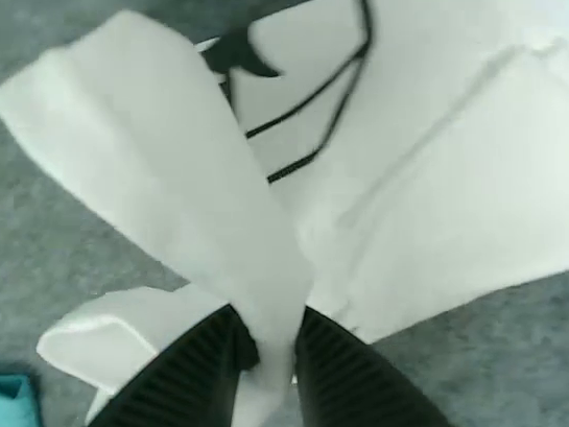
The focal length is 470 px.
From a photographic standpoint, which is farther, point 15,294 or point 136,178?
point 15,294

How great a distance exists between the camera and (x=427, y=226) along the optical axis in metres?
0.18

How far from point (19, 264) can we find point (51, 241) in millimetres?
19

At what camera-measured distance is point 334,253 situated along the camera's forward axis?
7.32 inches

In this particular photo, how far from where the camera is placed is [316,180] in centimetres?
17.4

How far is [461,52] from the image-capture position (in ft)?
0.50

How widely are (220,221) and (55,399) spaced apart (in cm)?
15.7

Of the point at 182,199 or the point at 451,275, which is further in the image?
the point at 451,275

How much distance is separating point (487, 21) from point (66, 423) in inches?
9.69

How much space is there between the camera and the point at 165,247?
130mm

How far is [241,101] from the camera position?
0.16 meters

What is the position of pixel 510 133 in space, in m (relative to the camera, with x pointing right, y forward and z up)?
(0.077, 0.162, 0.027)

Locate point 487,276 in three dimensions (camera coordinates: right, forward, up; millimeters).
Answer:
(81, 189, -25)

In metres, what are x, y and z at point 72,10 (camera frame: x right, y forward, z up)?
(-0.066, 0.151, 0.063)

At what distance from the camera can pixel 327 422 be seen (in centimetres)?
8.8

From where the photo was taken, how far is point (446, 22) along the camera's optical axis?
0.15 m

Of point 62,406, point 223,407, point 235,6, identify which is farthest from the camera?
point 62,406

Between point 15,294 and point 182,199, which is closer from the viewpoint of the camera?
point 182,199

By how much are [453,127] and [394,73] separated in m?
0.03

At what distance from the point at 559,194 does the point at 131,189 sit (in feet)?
0.48

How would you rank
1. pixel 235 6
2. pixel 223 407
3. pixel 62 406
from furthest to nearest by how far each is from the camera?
pixel 62 406, pixel 235 6, pixel 223 407

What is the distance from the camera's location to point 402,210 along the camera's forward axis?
17.7 cm
